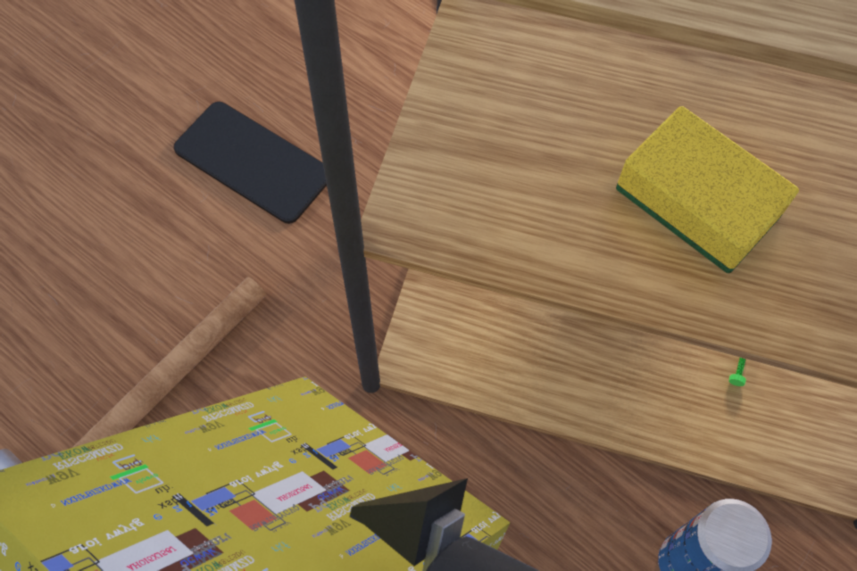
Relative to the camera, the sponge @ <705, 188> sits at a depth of 23.3 in.
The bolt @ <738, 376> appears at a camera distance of 33.2 in.
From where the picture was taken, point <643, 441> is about 32.8 in away.
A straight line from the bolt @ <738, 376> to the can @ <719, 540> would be 8.2 in long.
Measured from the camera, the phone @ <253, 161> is 37.5 in away.
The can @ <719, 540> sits 26.6 in from the camera.
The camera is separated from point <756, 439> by 32.8 in.
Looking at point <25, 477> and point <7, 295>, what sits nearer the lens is point <25, 477>.
